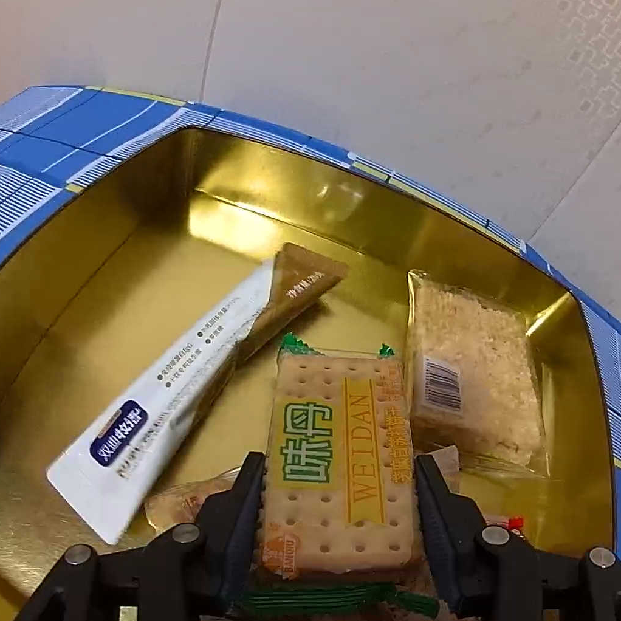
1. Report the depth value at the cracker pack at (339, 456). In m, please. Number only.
0.105
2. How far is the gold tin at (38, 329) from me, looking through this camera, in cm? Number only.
13.3
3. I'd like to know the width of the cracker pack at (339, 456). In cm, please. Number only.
4.2
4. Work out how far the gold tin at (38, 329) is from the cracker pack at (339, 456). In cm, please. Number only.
15.0
